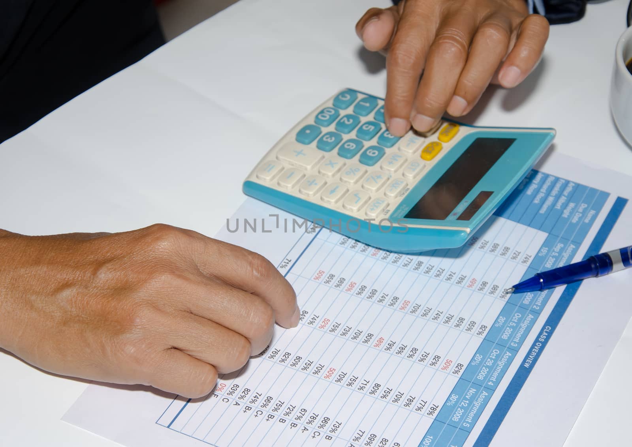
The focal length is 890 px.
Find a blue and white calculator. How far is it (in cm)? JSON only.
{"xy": [392, 174], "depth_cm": 47.1}
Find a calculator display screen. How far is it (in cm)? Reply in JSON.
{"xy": [461, 182], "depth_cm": 45.7}
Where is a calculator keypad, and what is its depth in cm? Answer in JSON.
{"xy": [353, 158], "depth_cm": 48.1}
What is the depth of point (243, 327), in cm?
40.5
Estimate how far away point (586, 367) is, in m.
0.405
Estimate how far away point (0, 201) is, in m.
0.486
